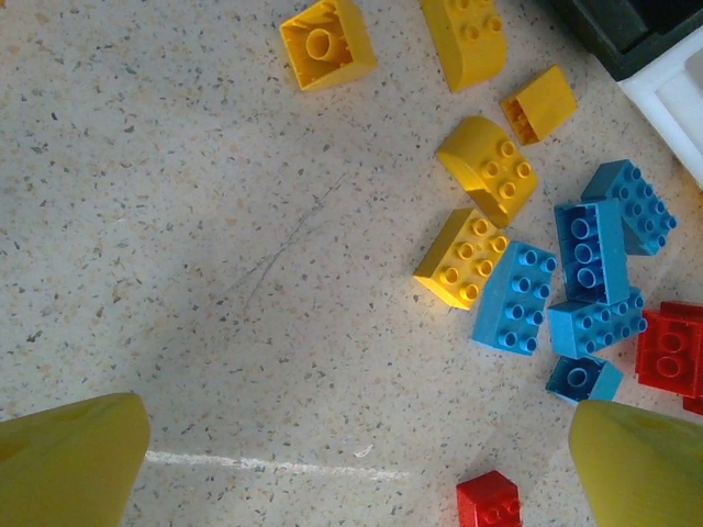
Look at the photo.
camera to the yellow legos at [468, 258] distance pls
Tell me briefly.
It's roughly 9.0 in from the lens.
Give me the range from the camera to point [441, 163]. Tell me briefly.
The camera is 9.7 in from point [441, 163].
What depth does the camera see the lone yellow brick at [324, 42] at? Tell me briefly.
Roughly 7.9 in.
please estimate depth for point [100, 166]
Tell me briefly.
I'd say 7.3 in.
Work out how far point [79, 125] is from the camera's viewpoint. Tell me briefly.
The depth is 7.2 in.
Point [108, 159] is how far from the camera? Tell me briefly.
Its depth is about 7.3 in.
